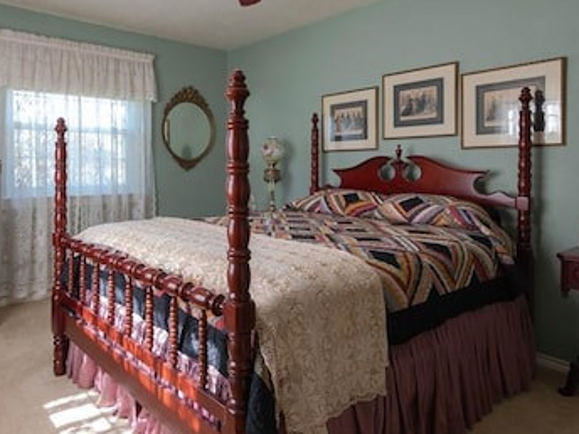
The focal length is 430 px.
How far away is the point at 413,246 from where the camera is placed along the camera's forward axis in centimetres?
217

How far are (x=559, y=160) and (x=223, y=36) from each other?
303cm

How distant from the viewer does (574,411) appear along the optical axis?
8.28 feet

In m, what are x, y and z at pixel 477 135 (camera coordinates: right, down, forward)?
(1.25, -0.59, 3.18)

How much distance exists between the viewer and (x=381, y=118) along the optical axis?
363cm

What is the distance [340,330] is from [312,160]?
258 centimetres

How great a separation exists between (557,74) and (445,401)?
6.57ft

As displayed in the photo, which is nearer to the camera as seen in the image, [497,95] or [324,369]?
[324,369]

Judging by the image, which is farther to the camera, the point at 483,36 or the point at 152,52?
the point at 152,52

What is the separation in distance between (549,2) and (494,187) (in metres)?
1.18

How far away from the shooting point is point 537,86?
289 cm

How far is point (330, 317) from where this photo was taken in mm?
1536

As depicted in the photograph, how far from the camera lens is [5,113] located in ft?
10.2

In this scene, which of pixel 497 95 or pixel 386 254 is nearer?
pixel 386 254

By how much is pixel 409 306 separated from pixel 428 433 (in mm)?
594

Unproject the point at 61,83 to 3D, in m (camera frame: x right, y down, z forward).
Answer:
(-2.03, -1.19, 3.36)

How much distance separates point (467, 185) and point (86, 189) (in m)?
3.11

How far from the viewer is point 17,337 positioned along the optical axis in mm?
2753

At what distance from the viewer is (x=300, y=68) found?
413cm

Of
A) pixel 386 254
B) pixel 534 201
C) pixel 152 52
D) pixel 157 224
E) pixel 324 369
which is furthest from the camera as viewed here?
pixel 152 52

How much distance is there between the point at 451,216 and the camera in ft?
9.37

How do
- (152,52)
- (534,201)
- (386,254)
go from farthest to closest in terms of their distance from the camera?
(152,52) → (534,201) → (386,254)

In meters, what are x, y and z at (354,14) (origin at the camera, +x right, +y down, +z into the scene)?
(0.54, -1.77, 3.67)
